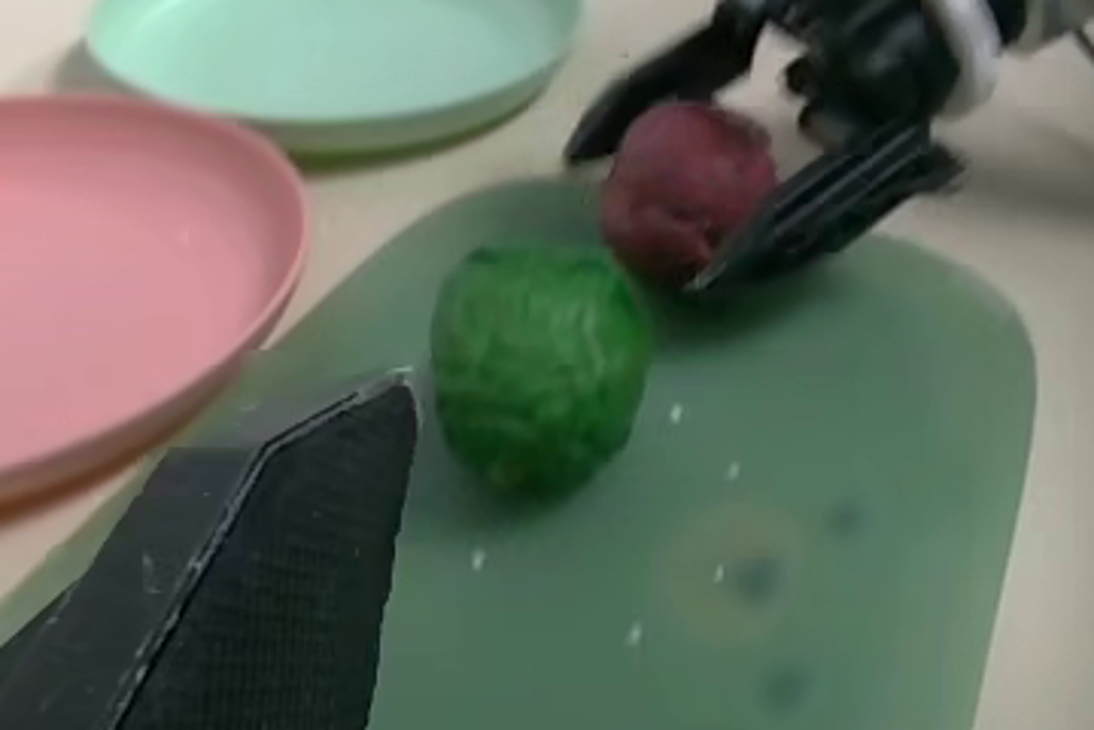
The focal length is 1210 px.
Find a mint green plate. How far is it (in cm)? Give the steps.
Position in the image: (338, 34)
Endpoints: (89, 36), (572, 36)
Apparent size = 572 - 89 = 483 px
Physical size ≈ 18.6 cm
Distance = focal length × physical size / apparent size = 1210 × 18.6 / 483 = 46.6 cm
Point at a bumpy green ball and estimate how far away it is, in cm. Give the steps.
Position in the image: (539, 333)
Endpoints: (542, 250), (542, 494)
Apparent size = 494 - 250 = 244 px
Physical size ≈ 5.7 cm
Distance = focal length × physical size / apparent size = 1210 × 5.7 / 244 = 28.3 cm
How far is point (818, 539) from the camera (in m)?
0.293
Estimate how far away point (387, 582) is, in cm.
9.2
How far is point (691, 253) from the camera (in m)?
0.346
